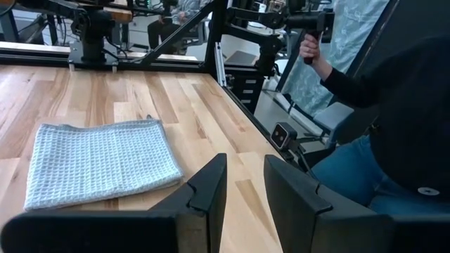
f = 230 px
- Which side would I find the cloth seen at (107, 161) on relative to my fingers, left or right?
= left
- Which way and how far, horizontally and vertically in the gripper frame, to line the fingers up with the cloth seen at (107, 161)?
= left 207 millimetres; down 122 millimetres
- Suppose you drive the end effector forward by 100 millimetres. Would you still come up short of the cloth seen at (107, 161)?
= yes
